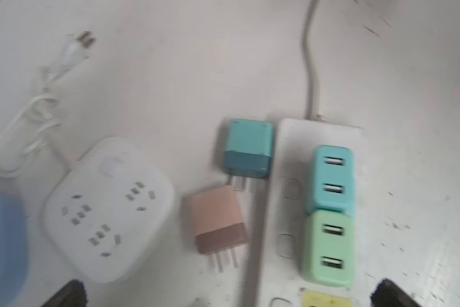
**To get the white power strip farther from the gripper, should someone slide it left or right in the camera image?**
Right

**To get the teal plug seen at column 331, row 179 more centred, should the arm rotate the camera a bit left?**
No

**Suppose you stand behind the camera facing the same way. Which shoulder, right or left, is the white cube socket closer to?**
Left

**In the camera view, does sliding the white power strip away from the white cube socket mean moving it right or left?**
Right

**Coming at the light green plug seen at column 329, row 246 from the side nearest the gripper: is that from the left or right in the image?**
Left

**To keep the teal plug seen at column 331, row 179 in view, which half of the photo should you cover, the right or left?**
Left

